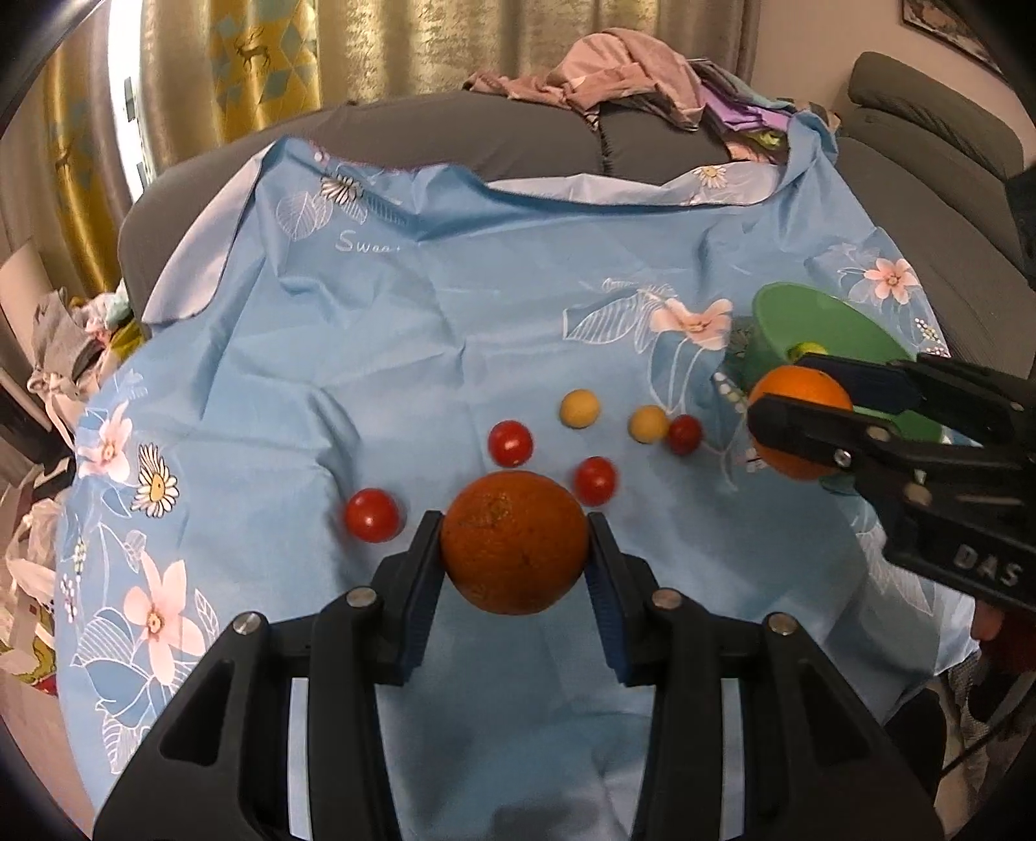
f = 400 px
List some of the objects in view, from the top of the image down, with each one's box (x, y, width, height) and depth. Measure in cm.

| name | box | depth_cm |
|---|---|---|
| blue floral cloth | [58, 115, 915, 726] | 29.7 |
| green bowl | [743, 283, 199, 159] | 30.4 |
| small yellow ball | [559, 389, 41, 40] | 26.2 |
| small yellow ball | [628, 405, 42, 39] | 25.6 |
| red cherry tomato | [667, 415, 36, 41] | 24.7 |
| red cherry tomato | [488, 420, 46, 48] | 23.9 |
| red cherry tomato | [574, 457, 44, 50] | 22.1 |
| red cherry tomato | [343, 488, 58, 55] | 20.1 |

